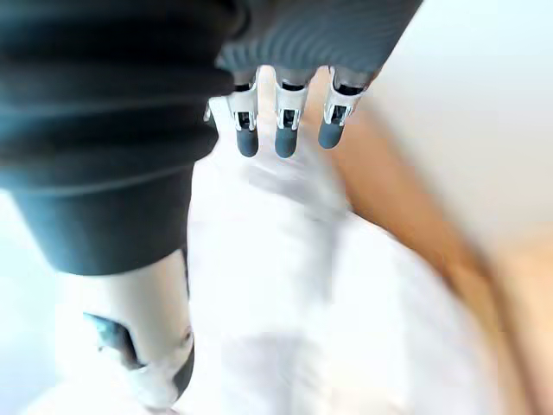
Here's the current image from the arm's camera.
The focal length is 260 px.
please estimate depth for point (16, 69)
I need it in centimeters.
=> Roughly 3.7 cm
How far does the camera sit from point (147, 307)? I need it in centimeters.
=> Roughly 6.9 cm
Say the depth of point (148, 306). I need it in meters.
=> Roughly 0.069 m
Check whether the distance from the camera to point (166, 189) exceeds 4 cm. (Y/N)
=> Y
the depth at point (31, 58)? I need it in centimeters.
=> Roughly 3.7 cm
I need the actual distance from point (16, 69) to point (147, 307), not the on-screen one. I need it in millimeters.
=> Roughly 56 mm
